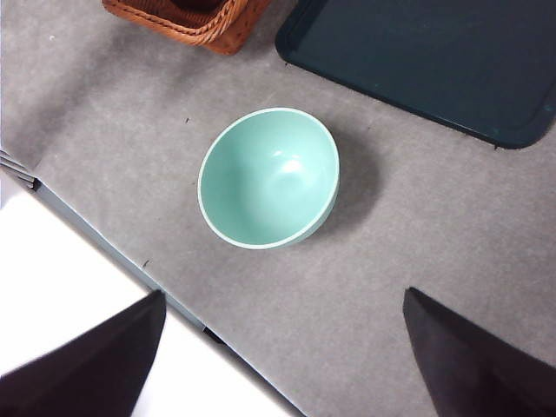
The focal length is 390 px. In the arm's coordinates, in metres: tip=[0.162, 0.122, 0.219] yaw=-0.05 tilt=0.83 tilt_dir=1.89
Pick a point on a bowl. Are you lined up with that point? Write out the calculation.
Bowl: at (268, 177)
Where the gripper would land if lowered straight down: (380, 342)
Gap right in the image ≈ -0.087 m
Gap up in the image ≈ 0.145 m
Image right, in the arm's axes = (cos(yaw), sin(yaw)) = (cos(-0.05), sin(-0.05)) = (0.999, -0.050)
Image up, in the arm's axes = (-sin(yaw), cos(yaw)) = (0.050, 0.999)
Move = gap right × image right + gap up × image up = -0.087 × (0.999, -0.050) + 0.145 × (0.050, 0.999) = (-0.080, 0.149) m
Goal = tip + move = (0.162, 0.122) + (-0.080, 0.149) = (0.082, 0.271) m
Distance to move = √((-0.080)² + 0.149²) = 0.169 m
Lined up (within 0.02 m)? 0.169 ≥ 0.02, so no
